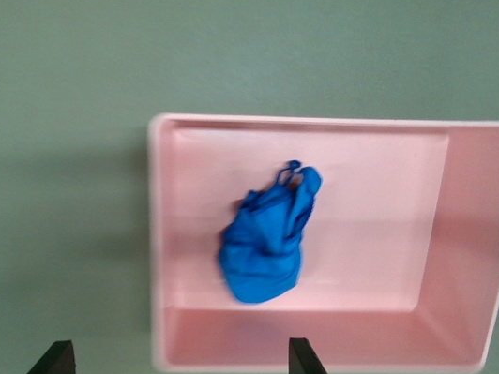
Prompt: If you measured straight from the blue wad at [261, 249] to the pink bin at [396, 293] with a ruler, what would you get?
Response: 19 cm.

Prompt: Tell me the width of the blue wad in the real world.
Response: 7 cm.

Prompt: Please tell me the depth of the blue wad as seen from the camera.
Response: 39 cm.

